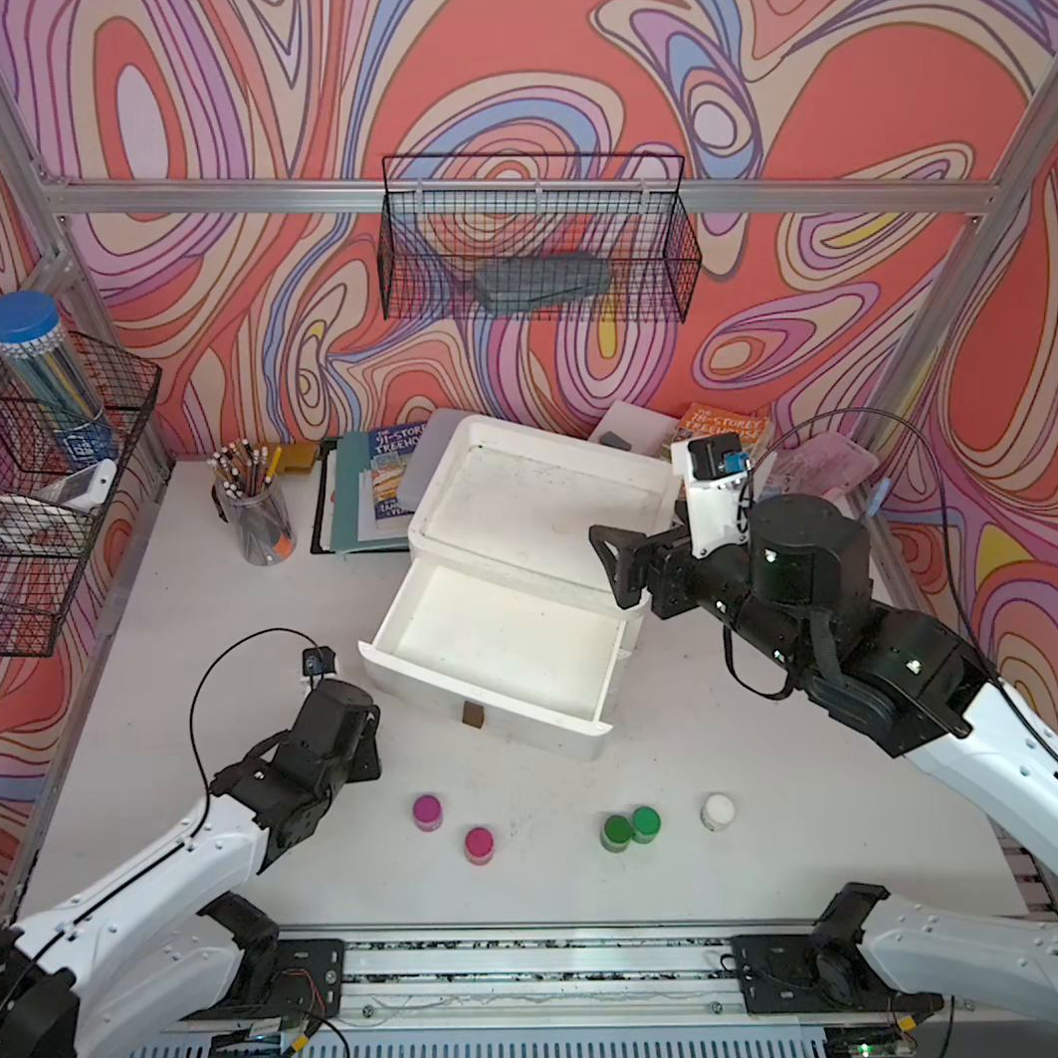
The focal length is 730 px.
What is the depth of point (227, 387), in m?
1.158
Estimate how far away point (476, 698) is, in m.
0.719
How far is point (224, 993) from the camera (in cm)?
63.0
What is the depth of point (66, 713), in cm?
98.4
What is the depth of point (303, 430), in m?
1.219
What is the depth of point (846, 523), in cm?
46.1
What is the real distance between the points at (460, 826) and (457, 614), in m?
0.247
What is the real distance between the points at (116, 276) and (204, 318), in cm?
12.2
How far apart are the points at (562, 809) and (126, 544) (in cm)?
74.2
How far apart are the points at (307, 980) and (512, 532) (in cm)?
50.6
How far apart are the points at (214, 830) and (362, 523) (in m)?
0.596
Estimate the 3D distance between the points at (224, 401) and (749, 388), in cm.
84.5
